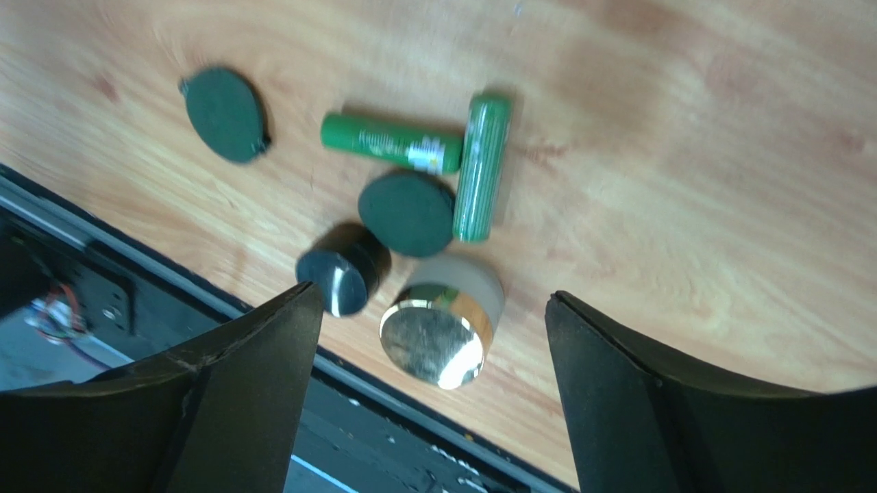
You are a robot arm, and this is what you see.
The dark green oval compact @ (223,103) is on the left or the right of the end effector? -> Left.
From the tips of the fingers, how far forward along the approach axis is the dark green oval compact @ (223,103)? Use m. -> Around 0.127 m forward.
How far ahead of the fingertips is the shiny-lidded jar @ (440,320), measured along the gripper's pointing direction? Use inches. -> Approximately 0.9 in.
